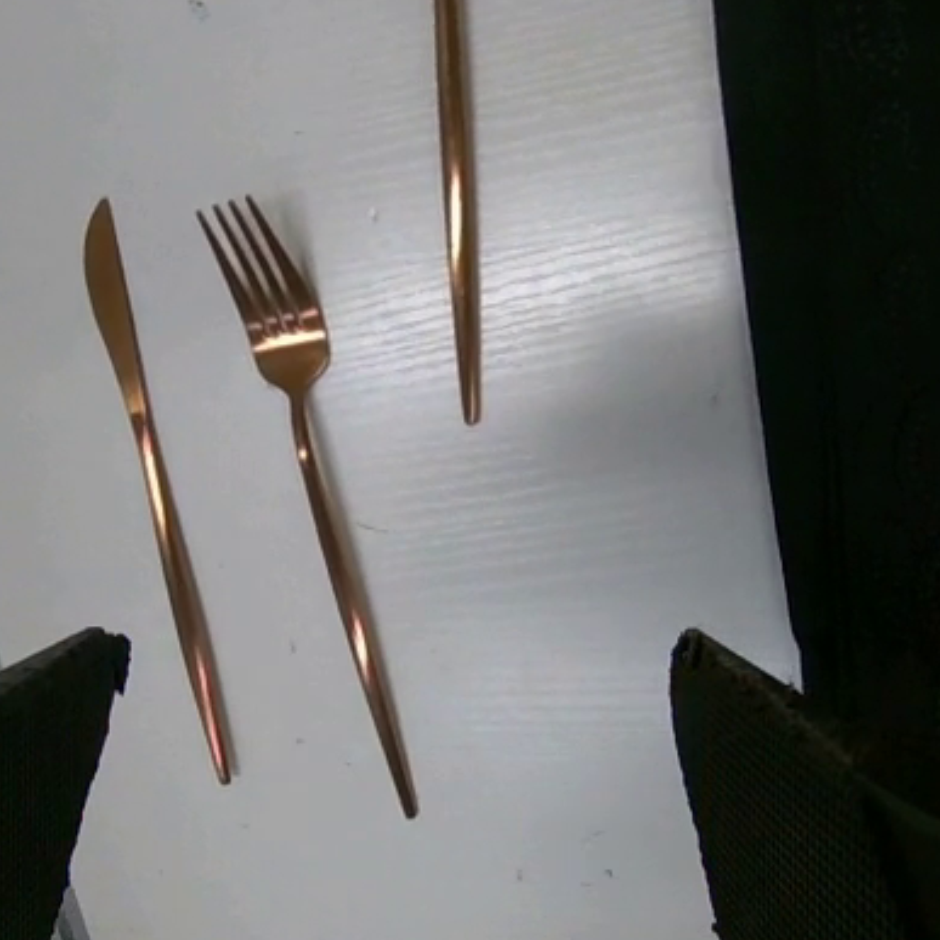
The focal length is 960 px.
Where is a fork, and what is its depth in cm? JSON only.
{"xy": [282, 316], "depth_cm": 30.2}
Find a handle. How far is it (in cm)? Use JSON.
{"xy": [163, 511], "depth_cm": 33.9}
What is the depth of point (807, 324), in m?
0.253
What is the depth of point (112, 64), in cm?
30.2
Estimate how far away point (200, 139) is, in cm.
29.9
